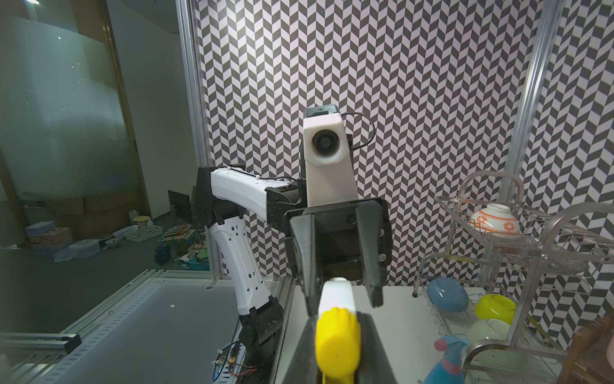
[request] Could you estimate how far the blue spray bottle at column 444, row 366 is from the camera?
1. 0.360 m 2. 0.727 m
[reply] 1.
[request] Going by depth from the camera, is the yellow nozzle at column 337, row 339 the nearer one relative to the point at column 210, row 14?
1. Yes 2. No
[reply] 1.
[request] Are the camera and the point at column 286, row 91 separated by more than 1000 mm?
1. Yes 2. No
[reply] 2.
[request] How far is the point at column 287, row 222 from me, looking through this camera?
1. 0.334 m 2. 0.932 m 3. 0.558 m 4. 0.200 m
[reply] 4.
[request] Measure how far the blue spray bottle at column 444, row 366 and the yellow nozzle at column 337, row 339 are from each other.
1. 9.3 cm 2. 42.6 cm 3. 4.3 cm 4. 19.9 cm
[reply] 2.
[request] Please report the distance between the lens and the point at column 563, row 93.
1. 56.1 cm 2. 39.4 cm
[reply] 1.
